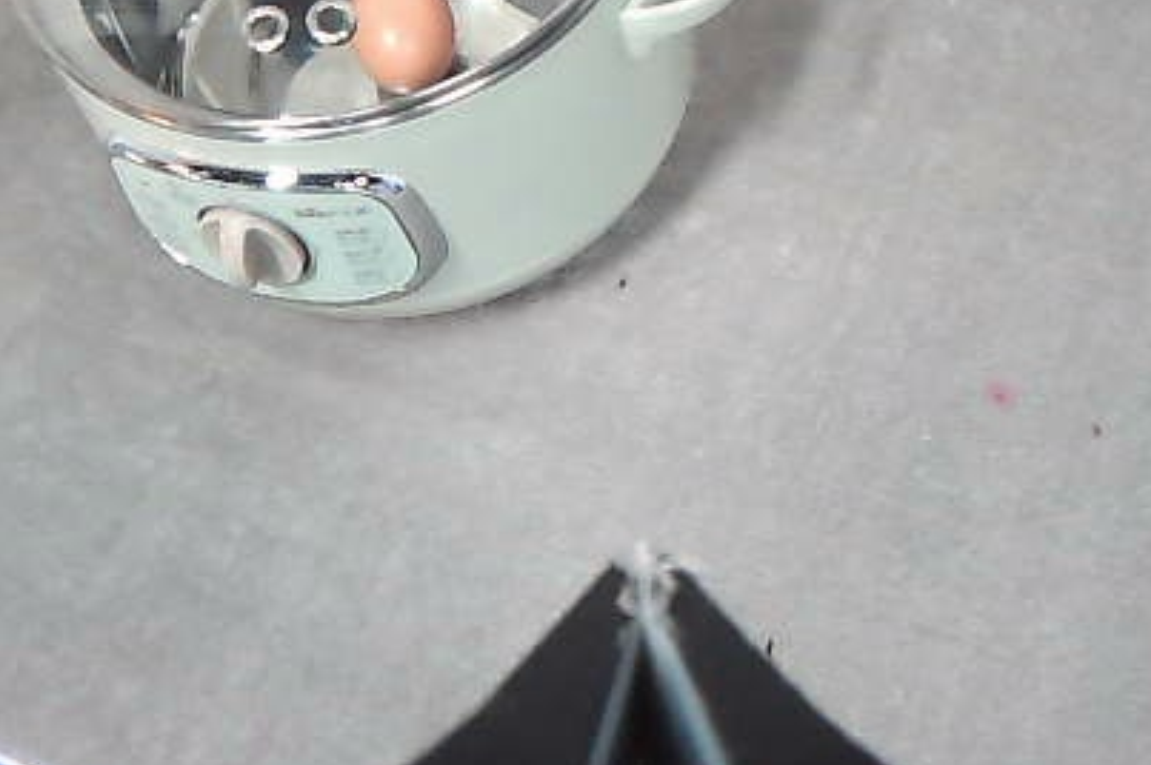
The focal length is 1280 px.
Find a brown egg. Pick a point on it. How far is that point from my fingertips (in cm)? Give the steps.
Where the fingertips would meet: pixel (655, 592), depth ≈ 13.4 cm
Brown egg: pixel (401, 12), depth ≈ 50.3 cm
Ahead = object depth − fingertip depth = 50.3 − 13.4 = 36.9 cm
Right of the fingertips ≈ -10.0 cm
Down from the fingertips ≈ -15.6 cm
Distance = √(ahead² + right² + down²) = √(36.9² + (-10.0)² + (-15.6)²) = 41.3 cm
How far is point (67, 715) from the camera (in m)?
0.468
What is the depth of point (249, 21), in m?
0.552
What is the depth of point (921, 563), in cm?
46.2
